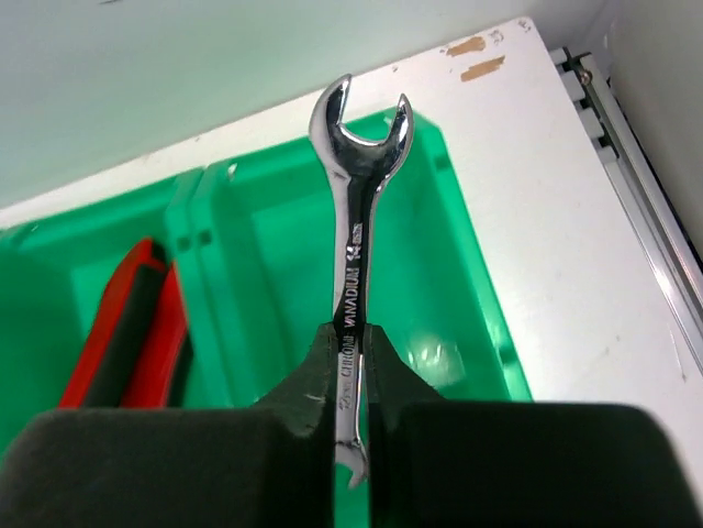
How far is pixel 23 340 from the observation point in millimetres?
220

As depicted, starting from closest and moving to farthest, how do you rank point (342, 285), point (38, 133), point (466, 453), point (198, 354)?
point (466, 453) → point (342, 285) → point (198, 354) → point (38, 133)

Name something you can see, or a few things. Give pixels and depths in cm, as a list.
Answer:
- silver wrench (358,226): 12.2 cm

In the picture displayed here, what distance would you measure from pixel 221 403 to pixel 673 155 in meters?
0.327

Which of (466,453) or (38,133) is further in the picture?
(38,133)

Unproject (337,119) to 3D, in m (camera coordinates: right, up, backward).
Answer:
(-0.005, 0.040, -0.116)

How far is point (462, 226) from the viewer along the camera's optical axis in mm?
187

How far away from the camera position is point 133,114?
24.4cm

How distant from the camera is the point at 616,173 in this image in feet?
0.945

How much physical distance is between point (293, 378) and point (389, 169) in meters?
0.061

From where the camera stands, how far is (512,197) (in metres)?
0.270

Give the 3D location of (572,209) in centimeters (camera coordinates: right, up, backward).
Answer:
(13.4, 3.6, -26.7)

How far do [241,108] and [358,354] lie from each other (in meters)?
0.202

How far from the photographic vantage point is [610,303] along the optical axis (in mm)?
258

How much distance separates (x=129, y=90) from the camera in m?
0.227

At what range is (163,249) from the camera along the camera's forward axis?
0.257 m

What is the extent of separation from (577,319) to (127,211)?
26.6 centimetres

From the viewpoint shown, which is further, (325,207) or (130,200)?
(325,207)
